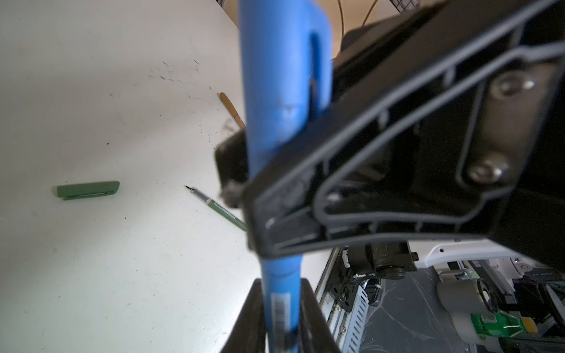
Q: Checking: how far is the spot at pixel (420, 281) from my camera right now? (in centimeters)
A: ~59 cm
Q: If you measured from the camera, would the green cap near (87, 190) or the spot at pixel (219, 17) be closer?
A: The green cap near (87, 190)
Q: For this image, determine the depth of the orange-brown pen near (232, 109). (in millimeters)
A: ~443 mm
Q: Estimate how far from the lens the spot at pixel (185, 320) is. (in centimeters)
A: ~26 cm
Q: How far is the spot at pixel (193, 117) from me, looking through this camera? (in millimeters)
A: ~389 mm
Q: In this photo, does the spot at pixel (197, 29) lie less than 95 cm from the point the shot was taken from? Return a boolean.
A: True
